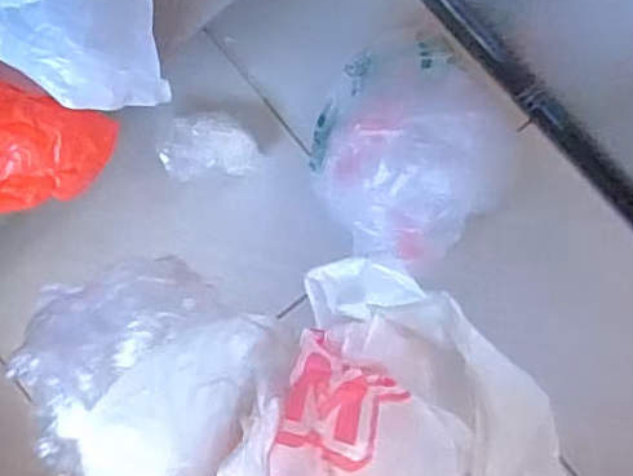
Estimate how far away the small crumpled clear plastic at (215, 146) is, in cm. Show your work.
Opposite edges: (155, 151), (257, 142)
Actual span ≈ 10.2 cm
Span in the image = √((257 − 155)² + (151 − 142)²) = 102 px
Focal length ≈ 730 px
Depth = focal length × actual span / span in the image = 730 × 10.2 / 102 = 73.0 cm
